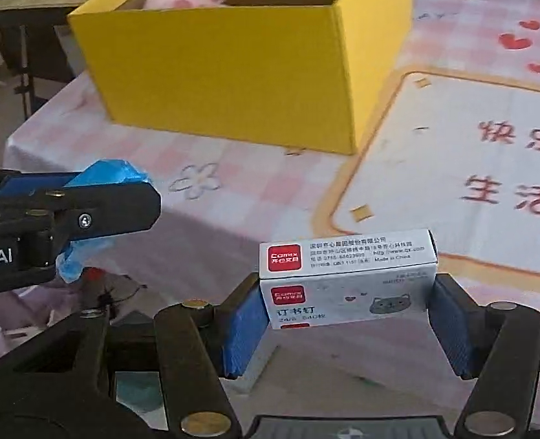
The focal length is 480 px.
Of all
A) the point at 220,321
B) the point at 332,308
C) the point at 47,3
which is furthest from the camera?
the point at 47,3

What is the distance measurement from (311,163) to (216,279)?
121 mm

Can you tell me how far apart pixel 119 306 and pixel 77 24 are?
973mm

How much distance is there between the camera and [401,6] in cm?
40.3

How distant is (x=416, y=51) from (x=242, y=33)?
20.7cm

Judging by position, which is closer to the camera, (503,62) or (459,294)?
(459,294)

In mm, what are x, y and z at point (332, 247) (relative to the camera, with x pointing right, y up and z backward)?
(17, -8, -134)

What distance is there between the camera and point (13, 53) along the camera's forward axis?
7.279 ft

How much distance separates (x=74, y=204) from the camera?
14.6cm

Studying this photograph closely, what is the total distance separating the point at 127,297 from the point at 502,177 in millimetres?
1104

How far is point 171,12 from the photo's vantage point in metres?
0.308

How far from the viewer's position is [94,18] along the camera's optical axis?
1.133 feet

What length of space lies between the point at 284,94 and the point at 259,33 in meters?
0.049

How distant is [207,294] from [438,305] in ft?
1.028

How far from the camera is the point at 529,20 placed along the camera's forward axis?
0.434 metres

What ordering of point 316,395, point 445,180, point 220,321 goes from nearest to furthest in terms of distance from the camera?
point 220,321 → point 445,180 → point 316,395

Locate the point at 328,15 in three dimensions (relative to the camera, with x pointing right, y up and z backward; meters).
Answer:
(0.032, 0.119, -0.264)

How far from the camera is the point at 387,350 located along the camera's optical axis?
0.322 m

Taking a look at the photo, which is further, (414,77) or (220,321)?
(414,77)

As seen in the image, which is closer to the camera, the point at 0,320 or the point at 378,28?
the point at 378,28

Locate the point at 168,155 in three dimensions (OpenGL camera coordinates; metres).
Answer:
(-0.084, 0.051, -0.391)

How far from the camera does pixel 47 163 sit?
0.432 metres

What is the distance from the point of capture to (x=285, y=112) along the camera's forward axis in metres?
0.338
